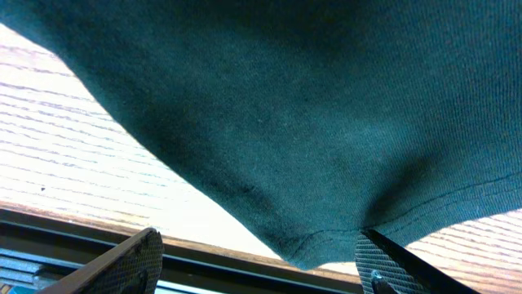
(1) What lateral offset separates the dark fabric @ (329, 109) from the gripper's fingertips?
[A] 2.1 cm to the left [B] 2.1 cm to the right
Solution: B
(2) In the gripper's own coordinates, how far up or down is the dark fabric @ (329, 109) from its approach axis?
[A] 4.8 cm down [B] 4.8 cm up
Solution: B
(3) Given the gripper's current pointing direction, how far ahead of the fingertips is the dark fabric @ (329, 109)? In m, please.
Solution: 0.005 m
